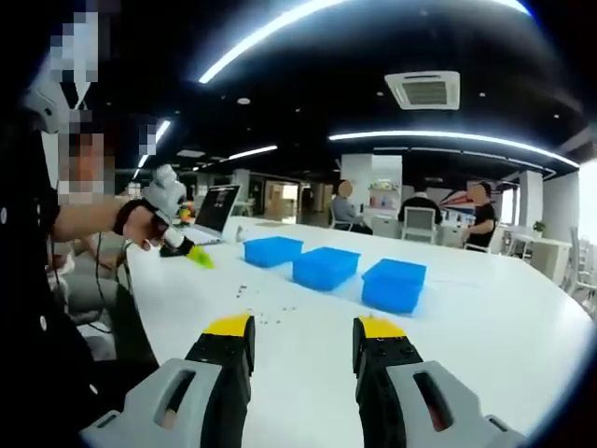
Question: How much more distant than the point at x=201, y=344 is the laptop at x=216, y=207?
[A] 0.39 m [B] 0.79 m [C] 0.28 m [D] 0.56 m
Answer: [B]

Question: Let me know the depth of the point at x=244, y=329.
[A] 0.05 m [B] 0.09 m [C] 0.03 m [D] 0.02 m
Answer: [B]

Question: Which of the two, the point at x=219, y=156 or the point at x=406, y=315, is further from the camera?
[A] the point at x=406, y=315 [B] the point at x=219, y=156
Answer: [B]

Question: Say the depth of the point at x=256, y=173.
[A] 6.82 m [B] 4.62 m
Answer: [B]

Question: Depth-wise, which is further back, the point at x=387, y=211 or the point at x=378, y=108?
[A] the point at x=378, y=108 [B] the point at x=387, y=211
Answer: [B]

Question: Tell me how far it is between the point at x=219, y=156 and the laptop at x=216, y=207.
[A] 4.52 m [B] 2.13 m
Answer: [A]

Question: dist the point at x=387, y=211 to the point at x=256, y=173?
[A] 3.14 m [B] 1.77 m
Answer: [A]

